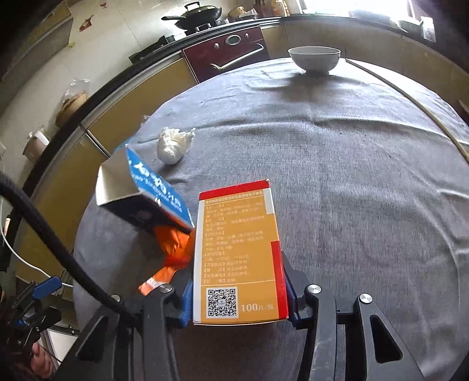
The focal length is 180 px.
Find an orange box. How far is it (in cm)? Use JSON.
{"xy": [238, 268], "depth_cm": 8.5}
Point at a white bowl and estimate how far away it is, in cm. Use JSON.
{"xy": [315, 64], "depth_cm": 25.2}
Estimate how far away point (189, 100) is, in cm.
37.3
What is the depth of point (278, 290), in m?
0.076
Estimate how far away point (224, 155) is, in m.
0.210
